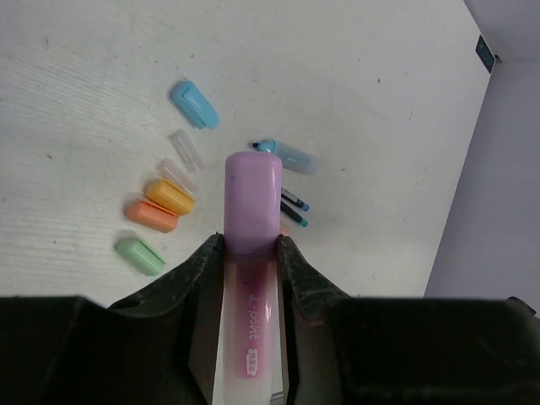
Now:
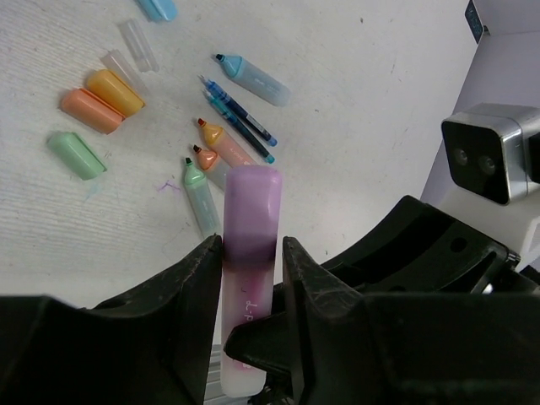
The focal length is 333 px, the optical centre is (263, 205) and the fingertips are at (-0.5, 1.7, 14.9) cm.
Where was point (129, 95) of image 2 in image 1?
[181, 198]
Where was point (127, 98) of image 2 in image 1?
[180, 200]
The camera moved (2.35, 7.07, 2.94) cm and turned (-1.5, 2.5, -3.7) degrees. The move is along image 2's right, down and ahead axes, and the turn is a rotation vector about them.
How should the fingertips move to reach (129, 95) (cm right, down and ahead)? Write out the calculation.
Match in image 1: (181, 198)
Lens distortion: small
Without the rotation = (181, 198) rotated by (1.5, -2.5, 3.7) degrees = (166, 183)
Shift in y = 183 - 95 = 88 px
Pixels from centre = 183 - 205 = -22 px
Depth = (focal length * move down - pixels from centre * move ahead) / shift = (333 * 7.07 - (-22) * 2.94) / 88 = (2354.31 - (-64.68)) / 88 = 2418.99 / 88 = 27.5 cm
Right of the camera: about -11.2 cm
Down from the camera: about -9.1 cm
Offset = (right, down, depth) - fingertips = (-11.2, -9.1, 27.5) - (-0.5, 1.7, 14.9) = (-10.7, -10.8, 12.6) cm
Would the fingertips close on that exact spot? no
